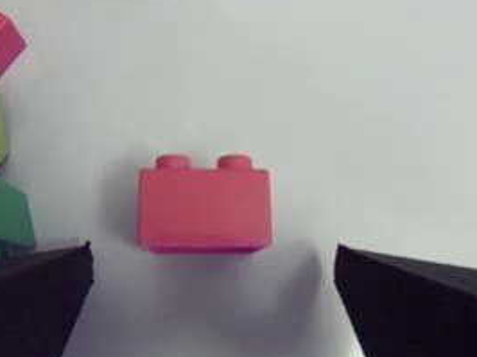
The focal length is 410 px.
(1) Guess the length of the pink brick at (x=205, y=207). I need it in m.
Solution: Probably 0.031 metres.
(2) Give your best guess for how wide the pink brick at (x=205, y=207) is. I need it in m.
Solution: Somewhere near 0.019 metres.
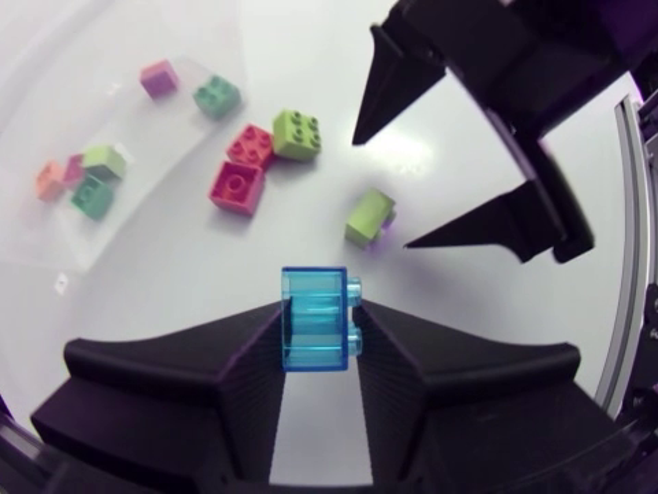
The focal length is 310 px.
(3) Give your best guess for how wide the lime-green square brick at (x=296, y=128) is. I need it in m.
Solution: Somewhere near 0.034 metres.
